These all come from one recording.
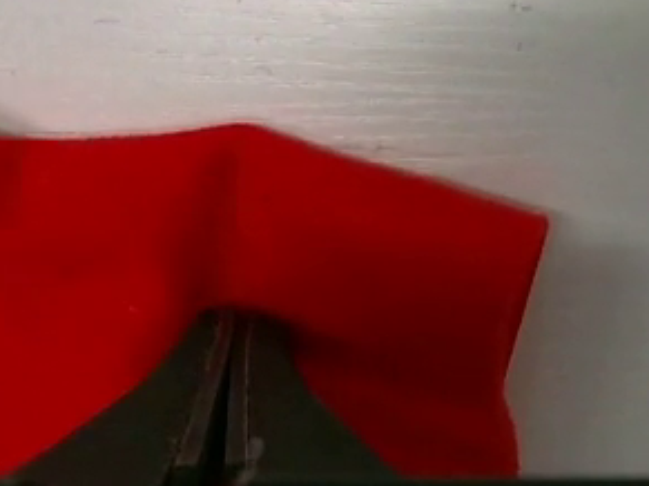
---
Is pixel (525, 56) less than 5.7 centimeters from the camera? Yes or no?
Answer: No.
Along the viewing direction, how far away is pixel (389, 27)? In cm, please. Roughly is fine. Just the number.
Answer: 12
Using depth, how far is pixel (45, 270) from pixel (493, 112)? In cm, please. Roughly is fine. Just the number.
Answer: 8
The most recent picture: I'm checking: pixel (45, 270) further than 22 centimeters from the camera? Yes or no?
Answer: No.
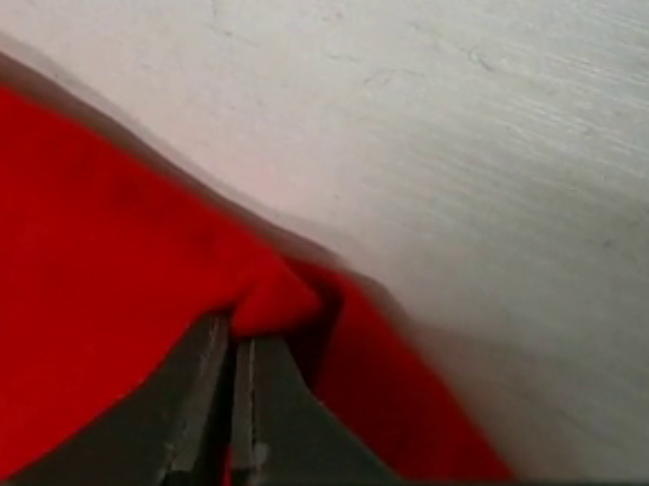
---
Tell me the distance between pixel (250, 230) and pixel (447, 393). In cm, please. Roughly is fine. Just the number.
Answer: 5
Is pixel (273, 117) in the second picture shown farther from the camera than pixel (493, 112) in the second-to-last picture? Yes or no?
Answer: Yes.
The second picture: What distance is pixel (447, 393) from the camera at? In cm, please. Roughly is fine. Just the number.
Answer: 14
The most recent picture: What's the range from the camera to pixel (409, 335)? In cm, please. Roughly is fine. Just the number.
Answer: 15
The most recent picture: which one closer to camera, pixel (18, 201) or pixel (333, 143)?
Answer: pixel (333, 143)
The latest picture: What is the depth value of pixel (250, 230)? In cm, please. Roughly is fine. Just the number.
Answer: 16
